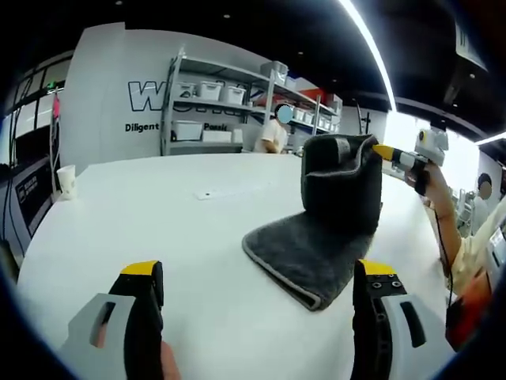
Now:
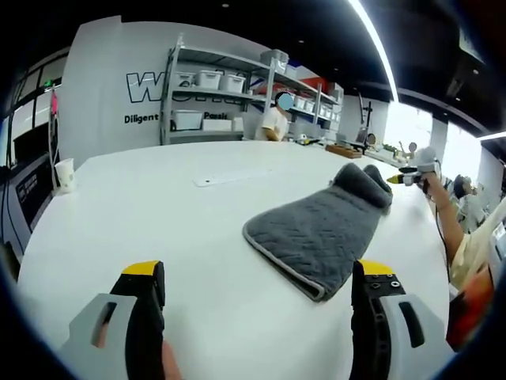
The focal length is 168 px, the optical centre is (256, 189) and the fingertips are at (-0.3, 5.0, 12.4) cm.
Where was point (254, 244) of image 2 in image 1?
[253, 256]
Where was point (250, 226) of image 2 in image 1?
[249, 239]
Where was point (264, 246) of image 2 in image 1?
[263, 259]
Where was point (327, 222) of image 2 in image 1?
[324, 235]
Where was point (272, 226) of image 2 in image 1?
[270, 239]
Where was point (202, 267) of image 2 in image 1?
[202, 277]
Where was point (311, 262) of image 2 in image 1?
[307, 274]
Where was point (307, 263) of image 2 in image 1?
[304, 274]
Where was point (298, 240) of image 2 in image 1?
[295, 252]
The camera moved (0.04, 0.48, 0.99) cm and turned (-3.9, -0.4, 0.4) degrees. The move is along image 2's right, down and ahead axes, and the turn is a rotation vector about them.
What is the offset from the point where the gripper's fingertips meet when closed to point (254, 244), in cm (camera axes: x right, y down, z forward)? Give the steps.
Same point in image 1: (253, 256)
Lens distortion: small
Corrected for the turn = (253, 256) rotated by (3.9, 0.4, -0.4) degrees = (255, 243)
Shift in x = 255 - 254 = 1 px, too small to triangulate
Estimated depth: about 21.8 cm
Right of the camera: about -0.3 cm
Down from the camera: about 7.3 cm
From the fingertips = (right, down, depth) - fingertips = (-0.3, 7.3, 21.8) - (-0.3, 5.0, 12.4) = (0.0, 2.3, 9.4) cm
Would closing now pinch that exact spot? no
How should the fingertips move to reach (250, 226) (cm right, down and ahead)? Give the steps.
Same point in image 1: (249, 239)
Lens distortion: small
Corrected for the turn = (249, 239) rotated by (3.9, 0.4, -0.4) degrees = (251, 227)
Shift in x = 251 - 250 = 1 px, too small to triangulate
Estimated depth: about 25.4 cm
Right of the camera = (x - centre x) * depth / focal length = (250 - 256) * 25.4 / 168 = -0.9 cm
Down from the camera = (y - centre y) * depth / focal length = (226 - 189) * 25.4 / 168 = 5.6 cm
From the fingertips = (right, down, depth) - fingertips = (-0.9, 5.6, 25.4) - (-0.3, 5.0, 12.4) = (-0.6, 0.6, 13.0) cm
Would closing now pinch that exact spot? no
